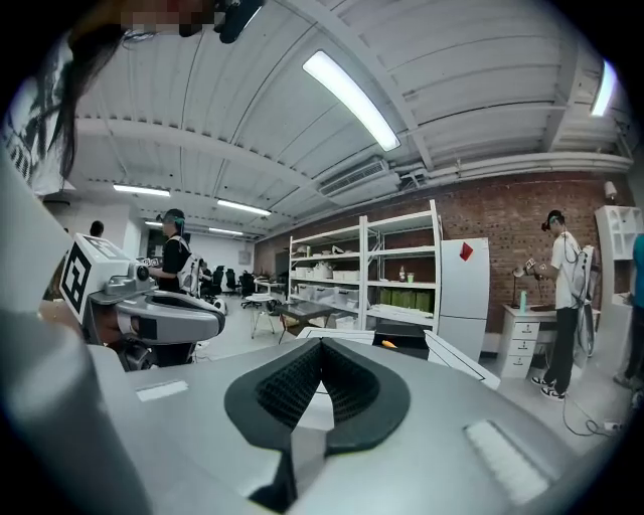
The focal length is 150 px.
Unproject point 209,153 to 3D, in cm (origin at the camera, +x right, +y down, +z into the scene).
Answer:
(-164.5, -159.9, 169.9)

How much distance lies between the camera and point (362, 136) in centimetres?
171.9

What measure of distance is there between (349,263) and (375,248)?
0.713 m

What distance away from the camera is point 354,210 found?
10.804 ft

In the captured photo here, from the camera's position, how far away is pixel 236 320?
311.0 centimetres

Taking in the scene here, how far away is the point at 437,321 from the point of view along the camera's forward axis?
1.414m

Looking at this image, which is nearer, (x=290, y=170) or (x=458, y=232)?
(x=458, y=232)

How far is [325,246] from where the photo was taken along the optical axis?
12.678 ft

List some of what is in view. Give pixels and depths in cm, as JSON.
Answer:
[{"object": "screwdriver", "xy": [387, 344], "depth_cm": 65.1}]

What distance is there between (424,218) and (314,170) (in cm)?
201.6

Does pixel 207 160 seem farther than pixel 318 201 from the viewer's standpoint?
No

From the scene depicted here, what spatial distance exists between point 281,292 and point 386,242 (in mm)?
3690

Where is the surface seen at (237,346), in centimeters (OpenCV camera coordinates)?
(-124.8, 131.3, 197.6)

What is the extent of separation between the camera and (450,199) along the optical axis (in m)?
1.888

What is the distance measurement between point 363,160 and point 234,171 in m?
2.366

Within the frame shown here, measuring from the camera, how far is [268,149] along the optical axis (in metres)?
1.988

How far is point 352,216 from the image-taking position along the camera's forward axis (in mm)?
3329

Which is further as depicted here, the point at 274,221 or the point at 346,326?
the point at 274,221
